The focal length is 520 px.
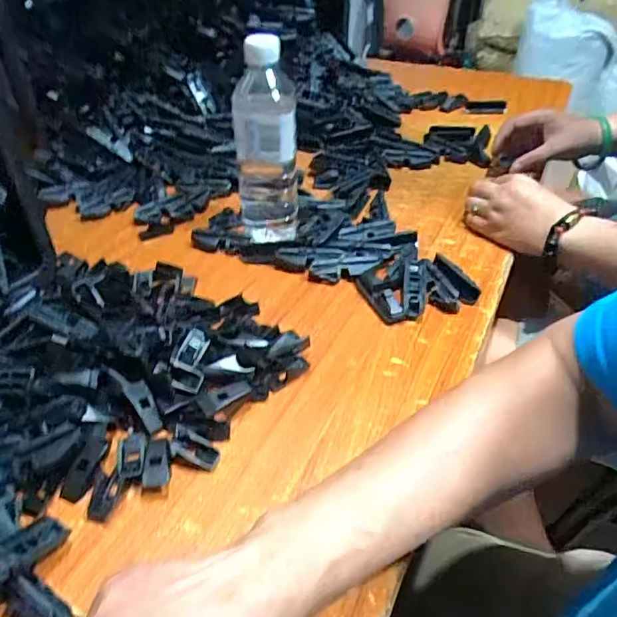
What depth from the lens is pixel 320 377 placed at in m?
0.441

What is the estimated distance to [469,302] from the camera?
1.697 ft

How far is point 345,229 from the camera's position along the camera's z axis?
1.989 ft

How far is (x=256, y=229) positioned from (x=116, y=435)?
0.292 m

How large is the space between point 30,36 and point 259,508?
0.691m

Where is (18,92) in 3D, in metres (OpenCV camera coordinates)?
(-0.381, -0.283, 0.687)

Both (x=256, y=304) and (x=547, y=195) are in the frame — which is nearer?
(x=256, y=304)

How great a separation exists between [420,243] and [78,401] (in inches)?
15.73

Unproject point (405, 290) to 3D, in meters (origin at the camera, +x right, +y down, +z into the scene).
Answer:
(0.096, -0.018, 0.514)

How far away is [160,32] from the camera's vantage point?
0.837 metres

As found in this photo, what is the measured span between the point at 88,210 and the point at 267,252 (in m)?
0.261

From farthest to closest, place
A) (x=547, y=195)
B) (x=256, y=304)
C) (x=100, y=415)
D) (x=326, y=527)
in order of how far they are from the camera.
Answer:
1. (x=547, y=195)
2. (x=256, y=304)
3. (x=100, y=415)
4. (x=326, y=527)

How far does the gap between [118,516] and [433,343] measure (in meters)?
0.291

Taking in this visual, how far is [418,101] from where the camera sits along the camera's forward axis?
3.237 feet

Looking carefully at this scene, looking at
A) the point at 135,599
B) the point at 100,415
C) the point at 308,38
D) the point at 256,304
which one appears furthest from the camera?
the point at 308,38

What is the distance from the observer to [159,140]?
77.5cm

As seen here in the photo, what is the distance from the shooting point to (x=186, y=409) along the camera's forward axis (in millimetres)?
400

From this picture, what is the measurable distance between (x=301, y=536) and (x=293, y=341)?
0.205m

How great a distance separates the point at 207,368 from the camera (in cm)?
42.3

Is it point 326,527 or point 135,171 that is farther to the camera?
point 135,171

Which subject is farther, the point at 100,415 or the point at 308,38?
the point at 308,38

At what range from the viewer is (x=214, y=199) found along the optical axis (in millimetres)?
697

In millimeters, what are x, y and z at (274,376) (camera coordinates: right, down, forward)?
(-29, 57, 436)
